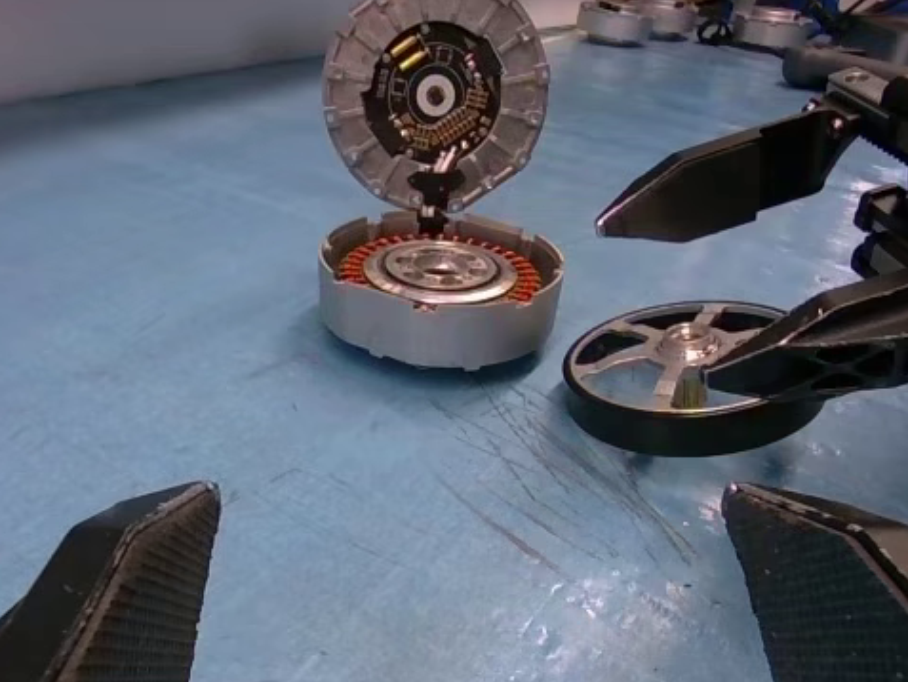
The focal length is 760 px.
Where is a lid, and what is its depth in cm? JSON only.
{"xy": [436, 69], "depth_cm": 29.8}
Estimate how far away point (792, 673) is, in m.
0.088
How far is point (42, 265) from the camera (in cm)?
35.0
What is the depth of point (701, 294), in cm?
33.8
